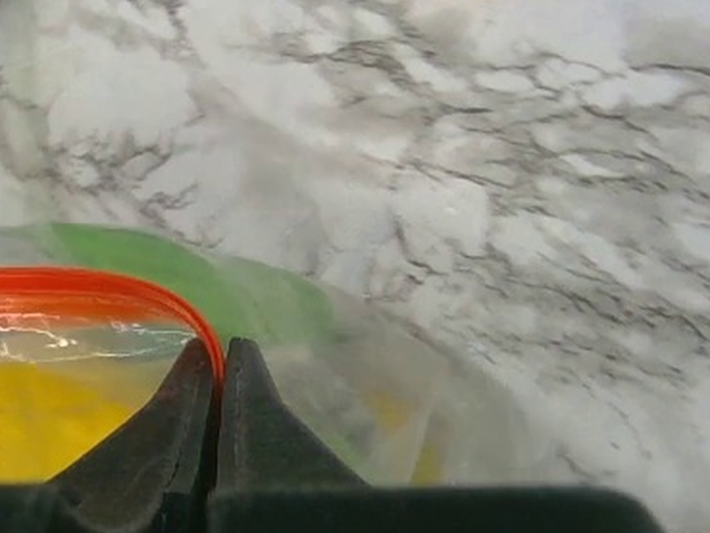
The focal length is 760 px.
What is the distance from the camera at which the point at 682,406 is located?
285 millimetres

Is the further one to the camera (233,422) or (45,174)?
(45,174)

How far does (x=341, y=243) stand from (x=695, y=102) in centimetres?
14.7

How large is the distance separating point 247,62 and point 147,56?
63 millimetres

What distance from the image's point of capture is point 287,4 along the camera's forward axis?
0.360 m

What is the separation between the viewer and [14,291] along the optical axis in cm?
15.0

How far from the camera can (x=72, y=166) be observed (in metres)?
0.405

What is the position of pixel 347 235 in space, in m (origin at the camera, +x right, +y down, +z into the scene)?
(-0.004, -0.014, 0.339)

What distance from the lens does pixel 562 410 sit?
0.300m

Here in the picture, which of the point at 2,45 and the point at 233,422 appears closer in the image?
the point at 233,422

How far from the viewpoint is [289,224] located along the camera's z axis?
350 millimetres

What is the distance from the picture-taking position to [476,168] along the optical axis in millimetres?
320

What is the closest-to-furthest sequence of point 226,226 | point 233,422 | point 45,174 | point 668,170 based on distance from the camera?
point 233,422 → point 668,170 → point 226,226 → point 45,174

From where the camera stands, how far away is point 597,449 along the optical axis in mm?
294

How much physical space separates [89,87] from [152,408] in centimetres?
34.6

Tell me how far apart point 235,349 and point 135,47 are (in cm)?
30.6

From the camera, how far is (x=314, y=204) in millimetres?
346

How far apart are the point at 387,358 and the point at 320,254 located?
58 mm

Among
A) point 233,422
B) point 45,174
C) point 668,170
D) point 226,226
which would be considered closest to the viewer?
point 233,422

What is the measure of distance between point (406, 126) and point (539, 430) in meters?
0.136

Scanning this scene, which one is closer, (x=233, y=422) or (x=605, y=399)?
(x=233, y=422)

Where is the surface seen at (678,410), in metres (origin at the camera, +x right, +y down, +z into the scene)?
(0.114, 0.051, 0.285)

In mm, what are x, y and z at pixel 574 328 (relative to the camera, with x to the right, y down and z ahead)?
(82, 23, 301)
